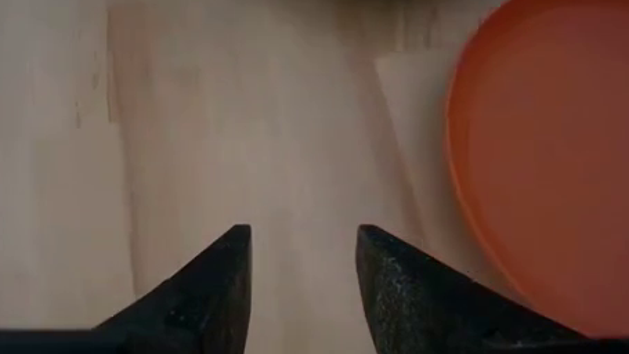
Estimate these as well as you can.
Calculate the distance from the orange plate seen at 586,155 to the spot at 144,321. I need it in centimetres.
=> Close to 25.0 cm.
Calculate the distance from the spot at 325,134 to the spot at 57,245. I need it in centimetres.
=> Close to 14.1 cm.
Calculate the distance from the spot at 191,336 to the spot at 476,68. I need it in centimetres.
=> Close to 22.8 cm.
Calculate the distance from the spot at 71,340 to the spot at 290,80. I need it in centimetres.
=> Close to 22.0 cm.
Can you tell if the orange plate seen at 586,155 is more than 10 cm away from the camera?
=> Yes
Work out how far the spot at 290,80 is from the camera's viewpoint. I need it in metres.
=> Estimated at 0.243 m.
